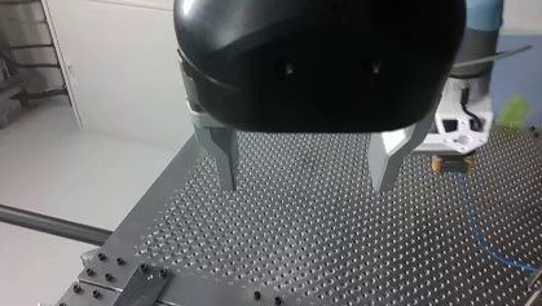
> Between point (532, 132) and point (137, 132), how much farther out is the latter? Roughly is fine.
120 cm
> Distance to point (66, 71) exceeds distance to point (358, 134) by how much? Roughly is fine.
114 cm
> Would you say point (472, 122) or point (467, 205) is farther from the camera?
Point (467, 205)
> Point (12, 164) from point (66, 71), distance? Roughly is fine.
54 cm
